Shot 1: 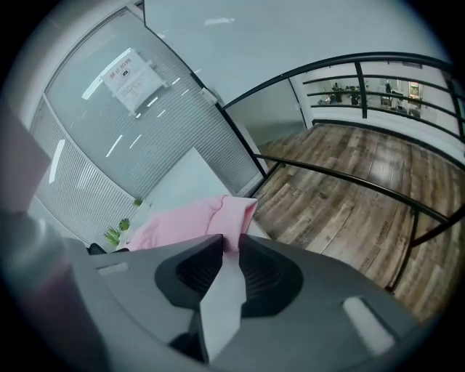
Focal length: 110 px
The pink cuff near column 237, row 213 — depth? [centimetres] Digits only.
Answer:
11.7
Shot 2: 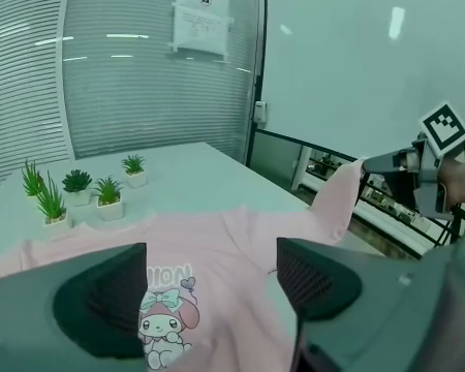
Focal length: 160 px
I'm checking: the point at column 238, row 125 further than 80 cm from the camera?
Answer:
yes
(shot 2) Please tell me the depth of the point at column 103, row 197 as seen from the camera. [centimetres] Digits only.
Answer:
26.0
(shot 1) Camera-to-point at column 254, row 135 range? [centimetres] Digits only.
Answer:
128.1
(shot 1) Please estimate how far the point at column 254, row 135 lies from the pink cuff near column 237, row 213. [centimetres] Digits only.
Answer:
133.8
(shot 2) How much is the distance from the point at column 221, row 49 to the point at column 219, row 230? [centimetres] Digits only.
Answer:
92.2
